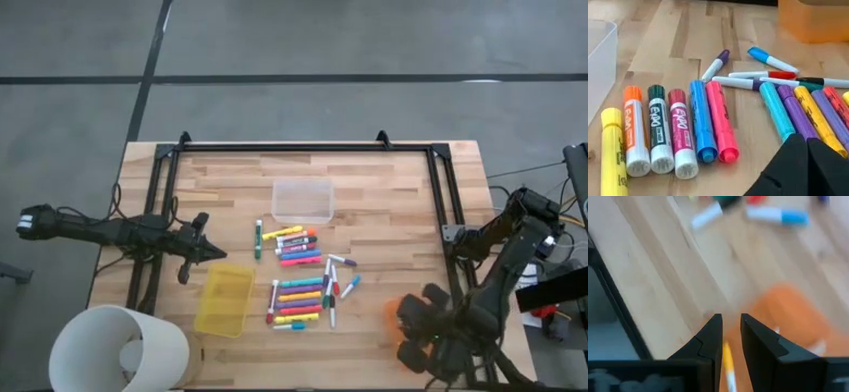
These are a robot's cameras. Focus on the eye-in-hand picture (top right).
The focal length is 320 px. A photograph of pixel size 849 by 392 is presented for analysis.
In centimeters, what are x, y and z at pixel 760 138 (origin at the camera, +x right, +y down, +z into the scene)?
(4.4, 4.2, 33.3)

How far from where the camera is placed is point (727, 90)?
0.41 metres

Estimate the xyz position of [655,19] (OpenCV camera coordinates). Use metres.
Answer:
(-0.110, -0.141, 0.611)

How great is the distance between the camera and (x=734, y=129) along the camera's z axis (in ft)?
1.13

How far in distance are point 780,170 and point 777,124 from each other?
10.39 inches

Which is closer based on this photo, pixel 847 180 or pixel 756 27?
pixel 847 180

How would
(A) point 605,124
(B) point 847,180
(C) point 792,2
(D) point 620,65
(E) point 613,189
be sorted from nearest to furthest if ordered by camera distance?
(B) point 847,180
(E) point 613,189
(A) point 605,124
(D) point 620,65
(C) point 792,2

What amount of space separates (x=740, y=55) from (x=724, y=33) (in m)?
0.09

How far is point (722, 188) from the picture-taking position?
278 mm

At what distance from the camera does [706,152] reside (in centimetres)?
29.3

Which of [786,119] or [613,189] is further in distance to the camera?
[786,119]

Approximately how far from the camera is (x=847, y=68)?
48.0 cm

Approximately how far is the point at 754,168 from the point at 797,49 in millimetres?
293

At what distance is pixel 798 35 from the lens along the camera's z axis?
0.57 m

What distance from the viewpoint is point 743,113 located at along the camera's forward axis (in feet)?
1.21

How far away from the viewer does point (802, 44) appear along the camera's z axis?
55.3 cm

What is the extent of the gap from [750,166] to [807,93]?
4.91 inches

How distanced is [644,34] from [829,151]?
501 millimetres

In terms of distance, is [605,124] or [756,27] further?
[756,27]

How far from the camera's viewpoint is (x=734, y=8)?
2.266 feet

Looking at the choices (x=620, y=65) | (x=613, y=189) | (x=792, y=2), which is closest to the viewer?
(x=613, y=189)

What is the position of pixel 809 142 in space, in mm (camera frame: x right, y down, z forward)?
(28, 14, 96)

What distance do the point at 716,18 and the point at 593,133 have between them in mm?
370
